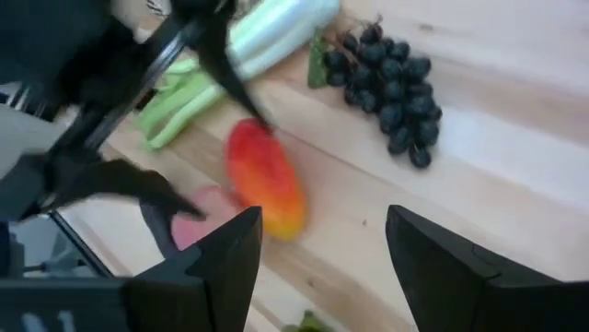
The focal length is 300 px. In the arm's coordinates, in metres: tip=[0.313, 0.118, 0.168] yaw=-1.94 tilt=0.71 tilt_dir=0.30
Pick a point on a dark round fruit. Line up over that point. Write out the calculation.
Dark round fruit: pixel (391, 111)
Going straight down, the gripper lands at: (406, 219)
Error right in the picture ≈ 0.002 m
Error up in the picture ≈ 0.082 m
Picture right, in the arm's axes = (cos(yaw), sin(yaw)) = (cos(-1.94), sin(-1.94)) = (-0.361, -0.933)
Picture up, in the arm's axes = (-sin(yaw), cos(yaw)) = (0.933, -0.361)
Move = error right × picture right + error up × picture up = 0.002 × (-0.361, -0.933) + 0.082 × (0.933, -0.361) = (0.076, -0.031) m
New position = tip + move = (0.313, 0.118) + (0.076, -0.031) = (0.389, 0.087) m
Distance to move = √(0.076² + (-0.031)²) = 0.082 m
Lined up to begin with (within 0.02 m)? 0.082 ≥ 0.02, so no
